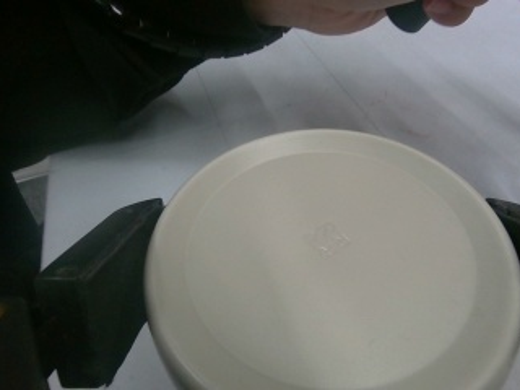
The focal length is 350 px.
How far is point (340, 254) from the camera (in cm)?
7.3
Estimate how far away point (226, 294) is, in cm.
6.8
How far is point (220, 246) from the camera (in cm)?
7.5
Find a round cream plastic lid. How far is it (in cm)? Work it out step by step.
Pixel: (333, 273)
Endpoints: (148, 260), (515, 260)
Span in the image = 515 - 148 = 367 px
Physical span ≈ 7.4 cm
Depth = focal length × physical span / span in the image = 350 × 7.4 / 367 = 7.1 cm
